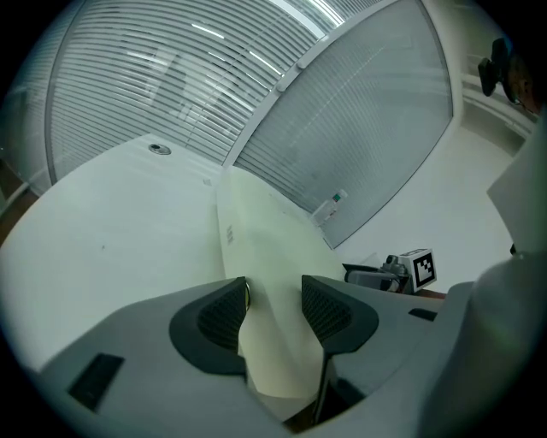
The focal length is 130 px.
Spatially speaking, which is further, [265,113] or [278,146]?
[278,146]

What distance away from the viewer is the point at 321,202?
27.66 inches

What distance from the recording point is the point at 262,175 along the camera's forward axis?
529 millimetres

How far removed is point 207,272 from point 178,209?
0.414 feet

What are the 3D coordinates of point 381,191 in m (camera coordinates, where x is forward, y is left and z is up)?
(0.770, -0.775, 0.187)

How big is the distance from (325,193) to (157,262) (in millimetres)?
711

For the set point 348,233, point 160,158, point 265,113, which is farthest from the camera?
point 348,233

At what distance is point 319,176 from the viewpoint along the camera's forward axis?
589 millimetres

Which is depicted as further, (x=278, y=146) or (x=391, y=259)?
(x=278, y=146)

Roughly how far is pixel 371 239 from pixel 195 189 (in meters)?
1.180

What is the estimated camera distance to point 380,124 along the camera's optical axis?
0.444m

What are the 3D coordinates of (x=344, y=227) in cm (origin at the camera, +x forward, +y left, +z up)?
(93.7, -54.2, -8.1)

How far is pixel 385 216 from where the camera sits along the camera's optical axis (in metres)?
0.869

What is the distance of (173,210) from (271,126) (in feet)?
1.351

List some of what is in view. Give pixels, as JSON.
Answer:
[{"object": "board", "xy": [265, 249]}]

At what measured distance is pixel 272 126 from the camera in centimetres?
40.4

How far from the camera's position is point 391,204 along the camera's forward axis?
0.850 meters

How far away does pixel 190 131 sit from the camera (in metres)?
0.342
